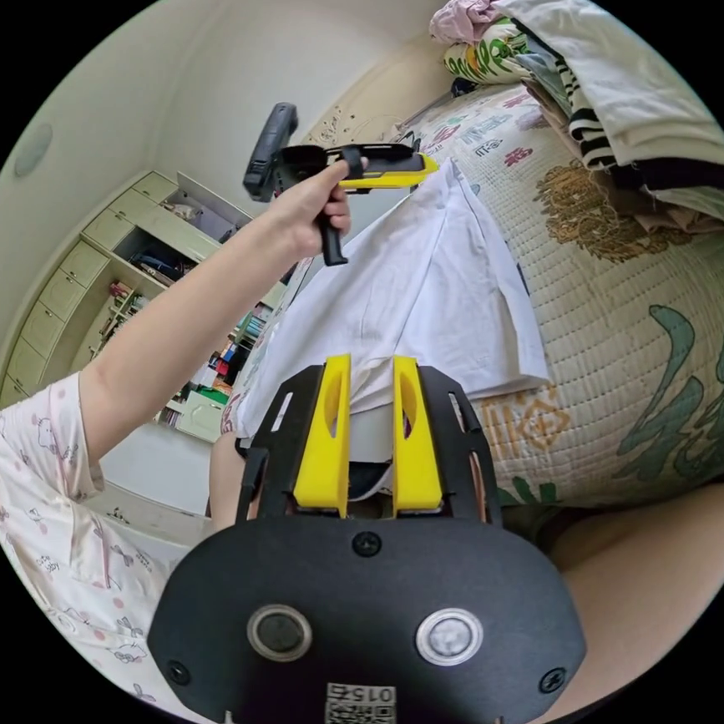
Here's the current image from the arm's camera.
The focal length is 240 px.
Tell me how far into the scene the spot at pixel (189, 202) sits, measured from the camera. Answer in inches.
103.3 in
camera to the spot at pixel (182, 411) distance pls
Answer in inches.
90.1 in
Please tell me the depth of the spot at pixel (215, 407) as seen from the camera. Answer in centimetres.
255.9 cm
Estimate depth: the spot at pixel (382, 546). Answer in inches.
1.8 in
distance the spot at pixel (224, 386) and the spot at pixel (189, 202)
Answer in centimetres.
289.5 cm
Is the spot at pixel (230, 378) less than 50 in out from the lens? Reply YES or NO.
NO
